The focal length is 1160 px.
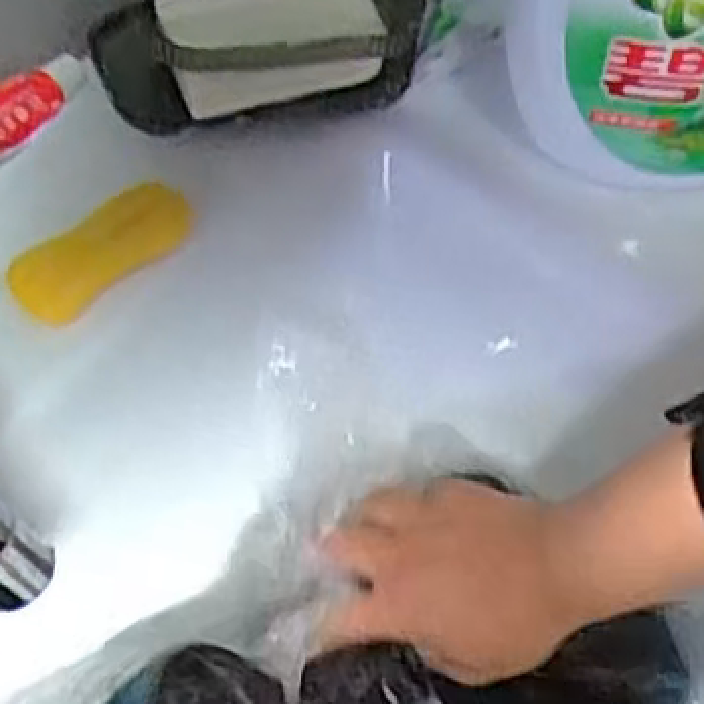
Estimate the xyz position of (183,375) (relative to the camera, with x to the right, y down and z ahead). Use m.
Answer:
(-0.083, 0.011, 0.575)

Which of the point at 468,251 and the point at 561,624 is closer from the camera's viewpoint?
the point at 561,624

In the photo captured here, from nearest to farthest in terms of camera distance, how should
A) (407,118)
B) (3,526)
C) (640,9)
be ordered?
(3,526) → (640,9) → (407,118)

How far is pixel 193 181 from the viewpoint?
22.04 inches

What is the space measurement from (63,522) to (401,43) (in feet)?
0.89

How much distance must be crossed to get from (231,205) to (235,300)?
0.155ft

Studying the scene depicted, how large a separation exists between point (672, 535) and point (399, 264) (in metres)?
0.21

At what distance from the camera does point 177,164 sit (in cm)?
55.7

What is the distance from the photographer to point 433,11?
0.59 metres

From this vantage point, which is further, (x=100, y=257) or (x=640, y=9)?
(x=100, y=257)

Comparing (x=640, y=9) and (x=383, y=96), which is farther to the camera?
(x=383, y=96)

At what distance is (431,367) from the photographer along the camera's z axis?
1.964 feet

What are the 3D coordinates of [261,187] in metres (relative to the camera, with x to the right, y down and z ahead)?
(-0.043, -0.080, 0.568)

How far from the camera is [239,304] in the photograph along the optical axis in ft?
1.91

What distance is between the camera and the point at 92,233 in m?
0.54

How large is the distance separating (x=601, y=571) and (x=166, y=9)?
1.079 feet

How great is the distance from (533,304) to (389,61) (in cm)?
13.9

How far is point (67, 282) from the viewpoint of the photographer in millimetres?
531

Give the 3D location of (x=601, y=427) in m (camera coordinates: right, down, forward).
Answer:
(0.128, 0.039, 0.590)

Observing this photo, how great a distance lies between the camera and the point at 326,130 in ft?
1.89

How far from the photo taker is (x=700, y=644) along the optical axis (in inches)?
20.56

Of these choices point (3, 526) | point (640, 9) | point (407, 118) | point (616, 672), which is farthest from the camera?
point (407, 118)

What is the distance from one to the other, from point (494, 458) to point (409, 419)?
49 mm
